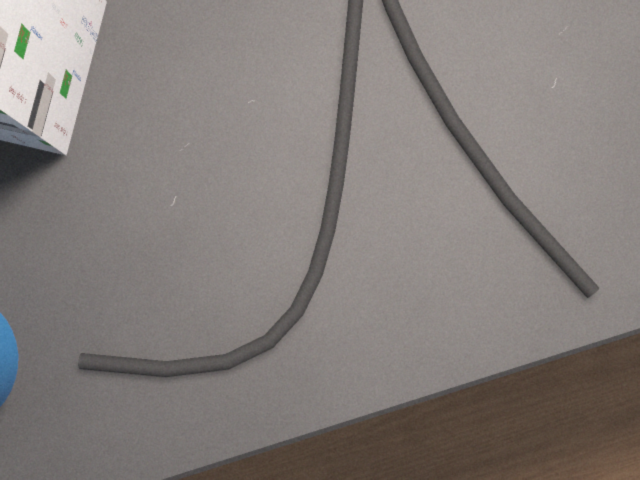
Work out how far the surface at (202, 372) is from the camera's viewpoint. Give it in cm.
roughly 37.6 centimetres

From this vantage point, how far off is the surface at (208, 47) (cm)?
roughly 39.2 centimetres

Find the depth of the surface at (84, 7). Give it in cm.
roughly 36.6 centimetres

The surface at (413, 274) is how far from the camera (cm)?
roughly 38.3 centimetres

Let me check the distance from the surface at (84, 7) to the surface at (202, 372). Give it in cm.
roughly 14.2 centimetres

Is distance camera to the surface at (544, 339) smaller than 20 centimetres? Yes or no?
no

